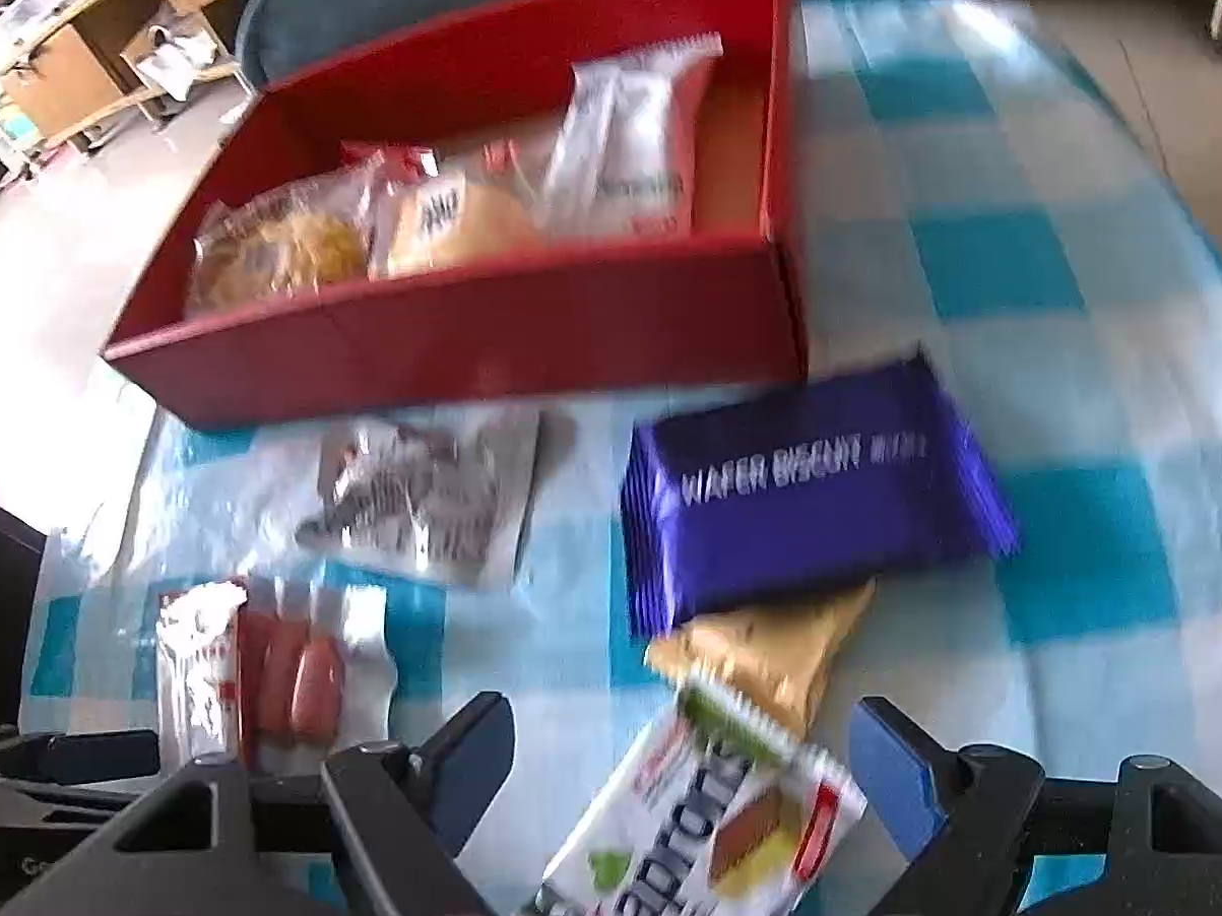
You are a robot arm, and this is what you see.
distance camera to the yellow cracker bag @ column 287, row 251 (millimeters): 266
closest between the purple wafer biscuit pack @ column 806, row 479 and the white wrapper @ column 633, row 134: purple wafer biscuit pack
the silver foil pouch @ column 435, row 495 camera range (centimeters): 24.2
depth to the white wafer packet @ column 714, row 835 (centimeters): 17.8
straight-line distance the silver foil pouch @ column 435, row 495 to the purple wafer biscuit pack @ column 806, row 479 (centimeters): 12.2
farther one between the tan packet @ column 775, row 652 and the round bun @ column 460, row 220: round bun
